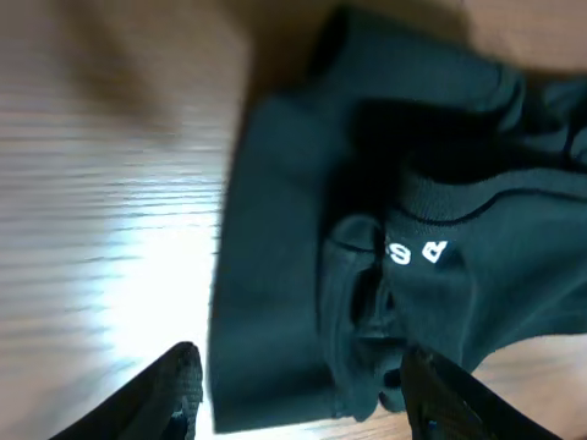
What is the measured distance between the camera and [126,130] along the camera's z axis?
0.137 m

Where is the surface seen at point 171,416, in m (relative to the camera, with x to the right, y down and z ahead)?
(-0.024, 0.039, 0.079)

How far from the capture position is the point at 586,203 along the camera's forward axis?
0.541ft

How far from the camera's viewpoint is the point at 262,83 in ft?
0.475

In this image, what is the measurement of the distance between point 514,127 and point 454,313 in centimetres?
7.6

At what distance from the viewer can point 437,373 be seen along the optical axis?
2.91 inches

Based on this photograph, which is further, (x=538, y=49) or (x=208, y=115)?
(x=538, y=49)

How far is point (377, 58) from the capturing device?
0.128 m

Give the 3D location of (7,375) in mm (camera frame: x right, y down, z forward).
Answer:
(-113, 62, 158)

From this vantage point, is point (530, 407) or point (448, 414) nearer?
point (448, 414)

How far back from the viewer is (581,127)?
0.570ft

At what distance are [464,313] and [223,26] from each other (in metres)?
0.144

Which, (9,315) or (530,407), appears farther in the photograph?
(530,407)

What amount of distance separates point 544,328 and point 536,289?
0.153 ft

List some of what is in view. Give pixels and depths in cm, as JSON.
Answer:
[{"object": "black garment", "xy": [422, 220], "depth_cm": 12.7}]

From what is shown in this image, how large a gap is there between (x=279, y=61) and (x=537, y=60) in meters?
0.124

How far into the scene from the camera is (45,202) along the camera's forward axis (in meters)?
0.138

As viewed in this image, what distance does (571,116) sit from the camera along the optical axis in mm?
178
